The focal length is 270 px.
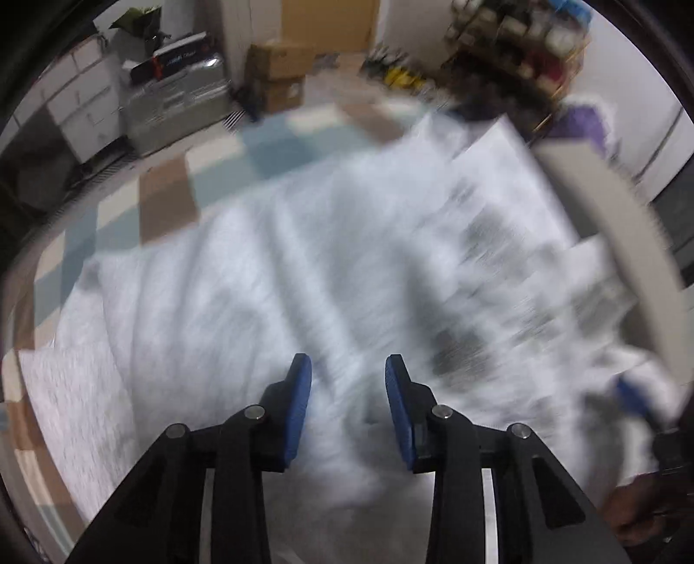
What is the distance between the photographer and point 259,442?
0.227ft

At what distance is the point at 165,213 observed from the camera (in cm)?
15.6

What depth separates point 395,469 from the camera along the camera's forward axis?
0.341 ft

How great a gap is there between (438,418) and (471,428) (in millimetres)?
11

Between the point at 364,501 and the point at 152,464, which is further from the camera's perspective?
the point at 364,501

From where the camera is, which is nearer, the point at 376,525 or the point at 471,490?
the point at 471,490

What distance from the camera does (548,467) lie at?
1.84 inches

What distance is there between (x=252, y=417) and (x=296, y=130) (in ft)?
0.70

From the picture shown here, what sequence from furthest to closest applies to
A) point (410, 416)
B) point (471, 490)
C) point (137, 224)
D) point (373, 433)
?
point (137, 224) → point (373, 433) → point (410, 416) → point (471, 490)

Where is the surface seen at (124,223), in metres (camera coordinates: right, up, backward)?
(-0.178, 0.059, -0.153)

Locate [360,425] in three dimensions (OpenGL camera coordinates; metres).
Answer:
(0.006, -0.058, -0.111)

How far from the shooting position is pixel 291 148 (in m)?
0.18

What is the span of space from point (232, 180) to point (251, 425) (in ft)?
0.55

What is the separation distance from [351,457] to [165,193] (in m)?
0.22

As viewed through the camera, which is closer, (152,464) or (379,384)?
(152,464)

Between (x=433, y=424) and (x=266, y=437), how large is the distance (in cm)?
5.2

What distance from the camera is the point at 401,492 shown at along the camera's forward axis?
9.9 cm

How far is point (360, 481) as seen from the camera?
0.336ft

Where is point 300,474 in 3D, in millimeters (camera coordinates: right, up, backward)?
(-21, -81, -102)

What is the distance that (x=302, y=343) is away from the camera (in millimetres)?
121

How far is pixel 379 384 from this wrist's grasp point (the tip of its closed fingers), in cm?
2.0

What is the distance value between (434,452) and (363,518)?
0.07 m

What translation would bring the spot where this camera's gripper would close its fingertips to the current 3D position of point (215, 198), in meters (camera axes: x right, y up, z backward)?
(-0.091, 0.104, -0.031)

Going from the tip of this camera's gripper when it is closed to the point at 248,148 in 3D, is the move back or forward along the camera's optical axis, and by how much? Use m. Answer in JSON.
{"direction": "forward", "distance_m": 0.050}

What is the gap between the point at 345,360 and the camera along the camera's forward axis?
12.1 cm

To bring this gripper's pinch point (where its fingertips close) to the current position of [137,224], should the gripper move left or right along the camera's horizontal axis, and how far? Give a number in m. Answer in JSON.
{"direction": "left", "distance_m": 0.159}

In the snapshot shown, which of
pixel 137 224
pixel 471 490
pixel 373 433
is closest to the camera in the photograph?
pixel 471 490
